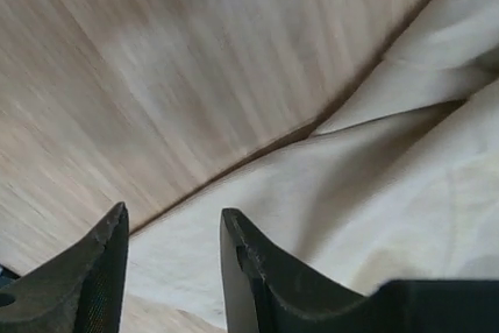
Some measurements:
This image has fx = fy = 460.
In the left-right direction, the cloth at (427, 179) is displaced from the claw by 10.7 centimetres to the right.
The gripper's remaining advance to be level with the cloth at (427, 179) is 3.6 centimetres.
